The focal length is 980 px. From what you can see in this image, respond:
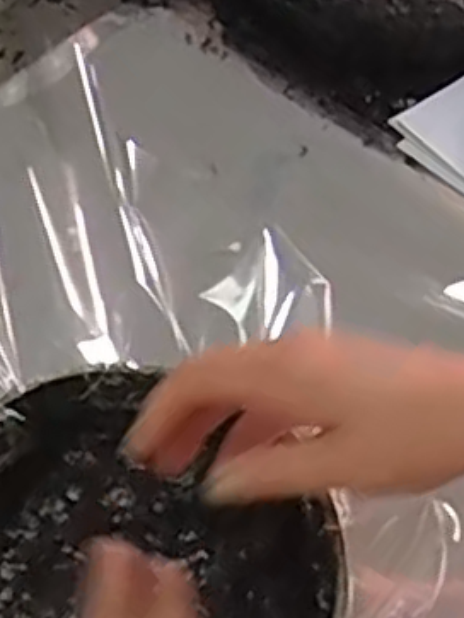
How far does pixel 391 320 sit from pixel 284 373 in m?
0.212

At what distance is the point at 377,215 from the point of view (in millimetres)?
554

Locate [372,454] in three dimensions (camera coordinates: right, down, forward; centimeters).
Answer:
(4.6, 4.7, 32.5)

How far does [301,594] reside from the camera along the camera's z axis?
16.87 inches

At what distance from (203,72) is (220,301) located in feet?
0.545

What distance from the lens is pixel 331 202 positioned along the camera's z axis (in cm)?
56.0

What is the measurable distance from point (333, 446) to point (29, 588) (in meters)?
0.180

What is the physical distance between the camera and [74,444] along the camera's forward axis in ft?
1.548

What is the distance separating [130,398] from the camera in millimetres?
454

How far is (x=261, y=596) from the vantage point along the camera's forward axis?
0.433 m

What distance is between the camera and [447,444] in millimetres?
325

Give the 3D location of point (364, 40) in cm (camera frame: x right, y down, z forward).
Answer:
(8.4, -17.0, 60.9)

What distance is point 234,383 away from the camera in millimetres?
333

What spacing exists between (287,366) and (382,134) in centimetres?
30.3

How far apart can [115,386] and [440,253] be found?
0.196m

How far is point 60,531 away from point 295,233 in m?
0.206

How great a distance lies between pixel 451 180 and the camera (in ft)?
1.861

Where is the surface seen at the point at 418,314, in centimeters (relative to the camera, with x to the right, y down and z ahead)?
(9.9, 0.3, 52.4)
